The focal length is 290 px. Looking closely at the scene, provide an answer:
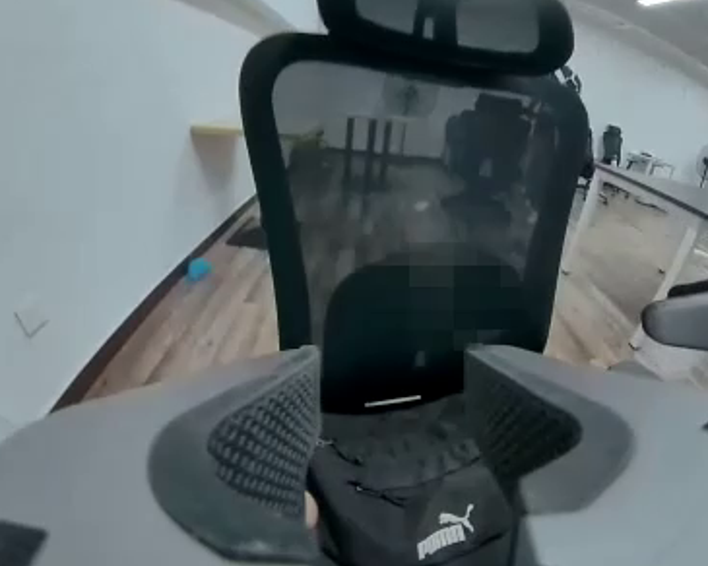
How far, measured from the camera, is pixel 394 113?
317 millimetres

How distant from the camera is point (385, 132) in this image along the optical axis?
32.6cm

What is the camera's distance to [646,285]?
1.514 meters

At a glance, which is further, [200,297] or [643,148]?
[643,148]

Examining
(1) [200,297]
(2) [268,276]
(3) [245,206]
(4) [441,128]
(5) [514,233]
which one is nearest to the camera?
(4) [441,128]

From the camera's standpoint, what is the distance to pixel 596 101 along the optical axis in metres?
3.024

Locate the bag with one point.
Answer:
[416, 520]

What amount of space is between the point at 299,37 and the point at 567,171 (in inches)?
17.06

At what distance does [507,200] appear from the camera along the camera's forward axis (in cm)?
37.7

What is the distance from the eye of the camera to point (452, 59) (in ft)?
0.939

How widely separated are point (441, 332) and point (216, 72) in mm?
1712

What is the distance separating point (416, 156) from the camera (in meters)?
0.342

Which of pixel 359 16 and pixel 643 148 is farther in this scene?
pixel 643 148

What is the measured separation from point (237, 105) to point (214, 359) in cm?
151.2

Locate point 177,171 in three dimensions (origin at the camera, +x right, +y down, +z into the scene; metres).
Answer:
(-0.850, -0.485, 1.223)

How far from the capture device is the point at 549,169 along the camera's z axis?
0.362 m

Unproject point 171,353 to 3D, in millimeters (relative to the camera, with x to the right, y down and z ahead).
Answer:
(-685, 291, 1061)

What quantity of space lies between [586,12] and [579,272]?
3.963 m
